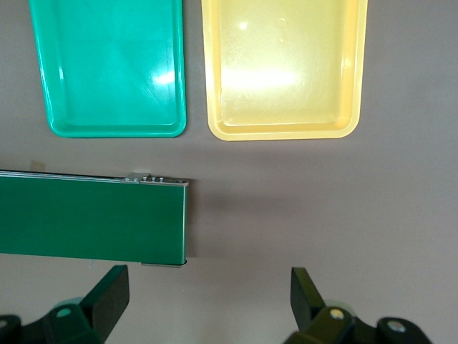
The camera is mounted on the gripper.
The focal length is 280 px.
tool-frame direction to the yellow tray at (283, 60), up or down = up
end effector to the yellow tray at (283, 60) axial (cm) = 34.9
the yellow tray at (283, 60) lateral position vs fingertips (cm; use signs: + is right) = +10.7
